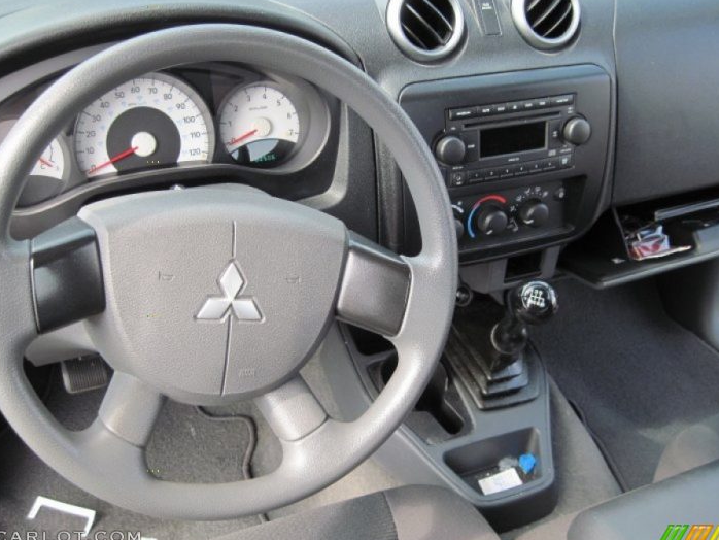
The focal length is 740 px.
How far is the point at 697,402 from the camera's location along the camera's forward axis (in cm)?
184

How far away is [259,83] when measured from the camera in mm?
1019

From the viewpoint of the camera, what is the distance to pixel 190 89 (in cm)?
98

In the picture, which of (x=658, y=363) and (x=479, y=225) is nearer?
(x=479, y=225)

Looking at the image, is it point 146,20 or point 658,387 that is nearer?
point 146,20

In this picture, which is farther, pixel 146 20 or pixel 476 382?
pixel 476 382

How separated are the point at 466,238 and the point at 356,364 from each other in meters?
0.32

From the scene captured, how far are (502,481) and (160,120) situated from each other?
2.90 ft

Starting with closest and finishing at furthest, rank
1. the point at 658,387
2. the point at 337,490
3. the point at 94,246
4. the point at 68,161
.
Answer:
the point at 94,246 → the point at 68,161 → the point at 337,490 → the point at 658,387

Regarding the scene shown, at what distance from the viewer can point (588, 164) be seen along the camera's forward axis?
131cm

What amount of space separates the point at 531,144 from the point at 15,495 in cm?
126

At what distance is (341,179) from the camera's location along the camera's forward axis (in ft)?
3.71

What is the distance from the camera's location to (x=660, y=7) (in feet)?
4.43

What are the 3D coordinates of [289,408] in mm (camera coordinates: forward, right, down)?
(879, -82, 163)

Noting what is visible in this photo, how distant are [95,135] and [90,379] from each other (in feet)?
1.63

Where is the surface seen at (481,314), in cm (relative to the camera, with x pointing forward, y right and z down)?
(160, 26, 10)

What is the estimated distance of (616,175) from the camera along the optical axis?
1.38 m

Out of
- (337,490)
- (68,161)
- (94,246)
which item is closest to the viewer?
(94,246)

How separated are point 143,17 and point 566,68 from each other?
27.5 inches

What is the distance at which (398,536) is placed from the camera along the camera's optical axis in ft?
3.33

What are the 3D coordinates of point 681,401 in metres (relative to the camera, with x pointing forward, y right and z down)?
(1.84, 0.79, 0.32)

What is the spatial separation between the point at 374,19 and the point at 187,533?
106 centimetres

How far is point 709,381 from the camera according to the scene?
1891 millimetres
